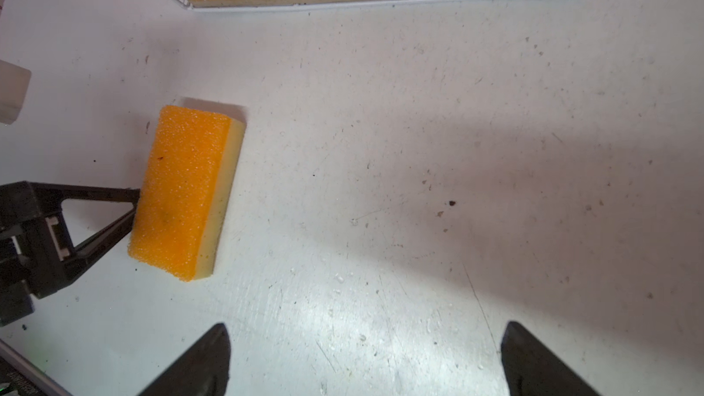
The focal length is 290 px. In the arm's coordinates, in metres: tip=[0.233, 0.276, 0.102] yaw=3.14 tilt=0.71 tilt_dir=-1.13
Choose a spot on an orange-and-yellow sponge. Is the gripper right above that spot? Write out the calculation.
Orange-and-yellow sponge: at (190, 168)
Where the gripper would land: (409, 283)
Gap right in the image: about -0.158 m
Gap up in the image: about 0.073 m
Image right, in the arm's axes = (cos(yaw), sin(yaw)) = (cos(3.14), sin(3.14)) = (-1.000, 0.002)
Image up, in the arm's axes = (-sin(yaw), cos(yaw)) = (-0.002, -1.000)
Move = gap right * image right + gap up * image up = -0.158 * (-1.000, 0.002) + 0.073 * (-0.002, -1.000) = (0.158, -0.073) m
New position = tip + move = (0.233, 0.276) + (0.158, -0.073) = (0.391, 0.203) m
Distance to move = sqrt(0.158^2 + (-0.073)^2) = 0.174 m
Lined up (within 0.02 m)? 0.174 >= 0.02, so no
